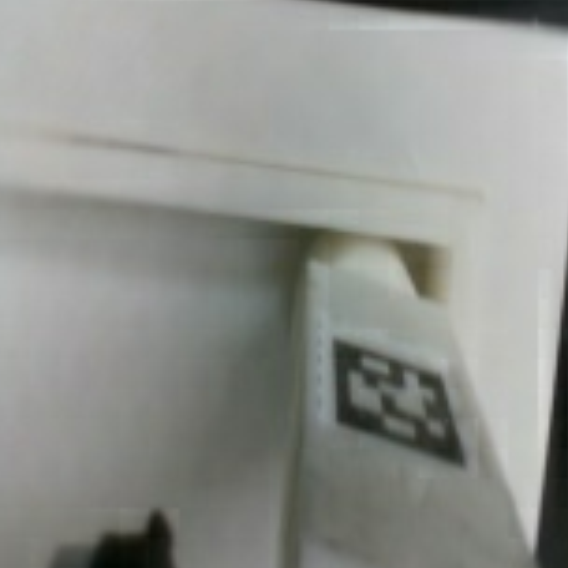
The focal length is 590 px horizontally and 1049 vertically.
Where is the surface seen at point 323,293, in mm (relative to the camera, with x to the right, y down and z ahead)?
(8, 1, 120)

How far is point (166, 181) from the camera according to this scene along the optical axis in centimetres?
13.1

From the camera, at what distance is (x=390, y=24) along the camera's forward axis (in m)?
0.123

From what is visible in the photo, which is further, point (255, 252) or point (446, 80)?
point (255, 252)

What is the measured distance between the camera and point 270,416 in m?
0.167

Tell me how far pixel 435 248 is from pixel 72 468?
0.107 m

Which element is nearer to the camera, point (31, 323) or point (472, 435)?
point (472, 435)

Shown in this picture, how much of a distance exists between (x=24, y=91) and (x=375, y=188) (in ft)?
0.246

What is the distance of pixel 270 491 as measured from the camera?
6.72 inches

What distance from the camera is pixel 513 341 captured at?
133 mm

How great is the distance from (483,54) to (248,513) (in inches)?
3.82

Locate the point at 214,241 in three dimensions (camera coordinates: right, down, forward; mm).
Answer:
(-18, -7, 160)

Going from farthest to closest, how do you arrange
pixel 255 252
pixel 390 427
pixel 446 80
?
pixel 255 252 → pixel 446 80 → pixel 390 427

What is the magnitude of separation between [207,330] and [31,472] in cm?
5.4

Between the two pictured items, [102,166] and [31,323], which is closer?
[102,166]

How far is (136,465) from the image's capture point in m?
0.171

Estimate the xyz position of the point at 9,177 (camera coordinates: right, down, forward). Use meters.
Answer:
(-0.058, -0.013, 0.132)

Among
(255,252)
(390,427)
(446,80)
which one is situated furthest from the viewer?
(255,252)

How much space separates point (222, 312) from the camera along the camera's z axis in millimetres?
163

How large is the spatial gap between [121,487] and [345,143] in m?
0.089

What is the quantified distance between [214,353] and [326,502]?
9.4 cm

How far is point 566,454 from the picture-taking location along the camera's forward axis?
168 millimetres

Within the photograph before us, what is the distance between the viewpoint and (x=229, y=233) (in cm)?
15.9
